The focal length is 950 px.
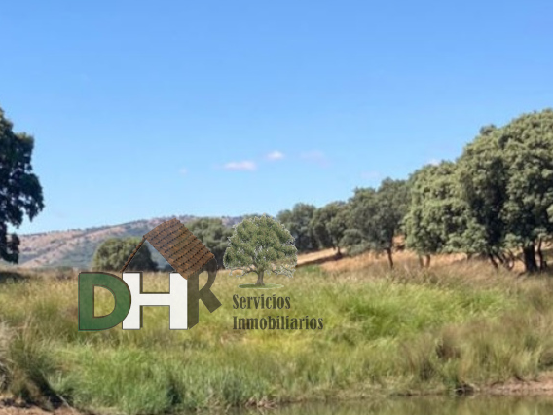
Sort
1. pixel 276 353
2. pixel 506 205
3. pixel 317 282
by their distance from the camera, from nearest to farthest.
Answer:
1. pixel 276 353
2. pixel 317 282
3. pixel 506 205

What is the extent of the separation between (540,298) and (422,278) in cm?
382

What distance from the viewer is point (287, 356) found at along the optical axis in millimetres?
17890

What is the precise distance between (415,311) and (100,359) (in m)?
8.60

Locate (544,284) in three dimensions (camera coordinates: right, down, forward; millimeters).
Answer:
(6341, 1865, 23010)

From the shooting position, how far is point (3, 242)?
143ft

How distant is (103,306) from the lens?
21.1m

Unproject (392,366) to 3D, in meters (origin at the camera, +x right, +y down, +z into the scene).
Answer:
(2.16, 2.98, 17.72)

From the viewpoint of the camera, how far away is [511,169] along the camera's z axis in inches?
1555

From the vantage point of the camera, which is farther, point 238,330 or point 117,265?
point 117,265

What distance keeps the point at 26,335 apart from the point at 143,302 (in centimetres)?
749

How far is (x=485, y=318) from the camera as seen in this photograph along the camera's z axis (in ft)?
66.8

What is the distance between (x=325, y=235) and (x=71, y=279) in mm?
54668

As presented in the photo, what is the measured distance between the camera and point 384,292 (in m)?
22.8

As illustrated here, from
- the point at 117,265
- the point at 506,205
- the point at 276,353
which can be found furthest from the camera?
the point at 117,265

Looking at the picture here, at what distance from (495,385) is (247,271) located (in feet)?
38.8

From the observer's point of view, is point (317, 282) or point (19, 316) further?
point (317, 282)

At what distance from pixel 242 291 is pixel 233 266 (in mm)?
5251

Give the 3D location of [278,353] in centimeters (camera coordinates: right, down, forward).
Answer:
(4, 281, 1818)

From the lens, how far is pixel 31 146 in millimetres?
45789

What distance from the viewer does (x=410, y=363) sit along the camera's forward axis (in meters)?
17.8

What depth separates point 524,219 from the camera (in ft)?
128
